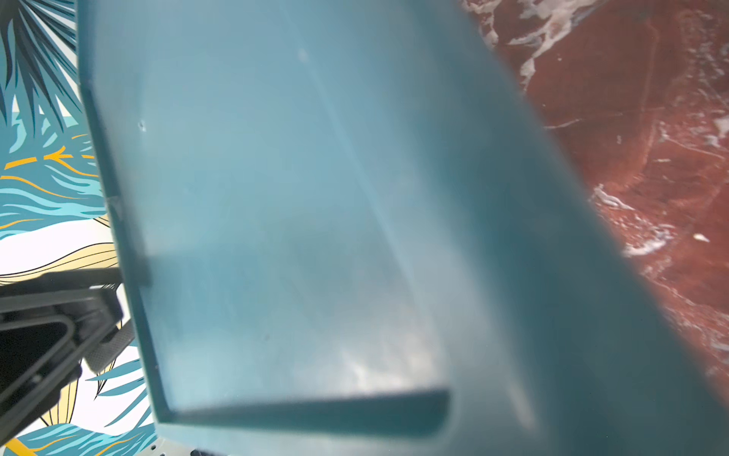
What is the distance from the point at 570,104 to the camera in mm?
186

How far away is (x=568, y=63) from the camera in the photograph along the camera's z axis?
184 millimetres

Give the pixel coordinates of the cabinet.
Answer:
[276, 197]

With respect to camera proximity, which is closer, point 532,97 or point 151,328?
point 151,328

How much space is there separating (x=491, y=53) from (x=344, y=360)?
245mm

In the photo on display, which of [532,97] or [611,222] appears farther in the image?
[532,97]

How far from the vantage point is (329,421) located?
0.441 feet

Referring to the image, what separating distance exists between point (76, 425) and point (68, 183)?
1.524 ft

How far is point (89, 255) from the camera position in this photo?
52.1 centimetres

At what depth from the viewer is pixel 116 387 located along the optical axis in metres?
0.573

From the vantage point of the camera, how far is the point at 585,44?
177 mm

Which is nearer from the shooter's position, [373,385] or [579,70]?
[373,385]

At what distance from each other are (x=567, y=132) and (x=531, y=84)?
4.4cm

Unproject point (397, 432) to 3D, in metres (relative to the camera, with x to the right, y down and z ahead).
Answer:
(0.021, 0.102, 0.134)

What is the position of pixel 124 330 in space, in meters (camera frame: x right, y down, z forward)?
(-0.118, 0.050, 0.129)

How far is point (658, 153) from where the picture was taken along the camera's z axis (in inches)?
6.37

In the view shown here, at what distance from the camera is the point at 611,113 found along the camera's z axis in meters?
0.173

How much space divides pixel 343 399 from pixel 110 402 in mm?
804
